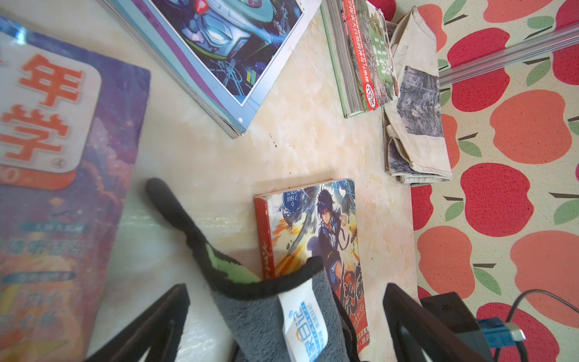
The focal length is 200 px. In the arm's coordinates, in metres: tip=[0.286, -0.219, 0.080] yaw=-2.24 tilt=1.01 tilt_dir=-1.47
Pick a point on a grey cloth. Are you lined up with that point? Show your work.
Grey cloth: pixel (260, 340)
Going straight down, the gripper lands at: (212, 267)
Gap right in the picture: about 0.003 m
Gap up in the picture: about -0.027 m
Picture right, in the arm's axes = (cos(yaw), sin(yaw)) = (cos(-2.24), sin(-2.24)) = (-0.620, -0.784)
Picture up, in the arm's axes = (-sin(yaw), cos(yaw)) = (0.784, -0.620)
Move = gap right * picture right + gap up * picture up = 0.003 * (-0.620, -0.784) + (-0.027) * (0.784, -0.620) = (-0.023, 0.014) m
New position = tip + move = (0.286, -0.219) + (-0.023, 0.014) = (0.263, -0.205) m
Distance to move = sqrt((-0.023)^2 + 0.014^2) = 0.027 m
Lined up (within 0.02 m)? 0.027 >= 0.02, so no
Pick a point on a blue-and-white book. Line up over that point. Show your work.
Blue-and-white book: pixel (222, 44)
Going straight down, the gripper lands at: (212, 267)
Gap right in the picture: about -0.005 m (measured parallel to the ground, though from here the point appears right of the landing spot)
Gap up in the picture: about 0.153 m
Picture right, in the arm's axes = (cos(yaw), sin(yaw)) = (cos(-2.24), sin(-2.24)) = (-0.620, -0.784)
Picture up, in the arm's axes = (-sin(yaw), cos(yaw)) = (0.784, -0.620)
Move = gap right * picture right + gap up * picture up = -0.005 * (-0.620, -0.784) + 0.153 * (0.784, -0.620) = (0.123, -0.091) m
New position = tip + move = (0.286, -0.219) + (0.123, -0.091) = (0.409, -0.310) m
Distance to move = sqrt(0.123^2 + (-0.091)^2) = 0.153 m
Lined up already (within 0.02 m)? 0.153 >= 0.02, so no
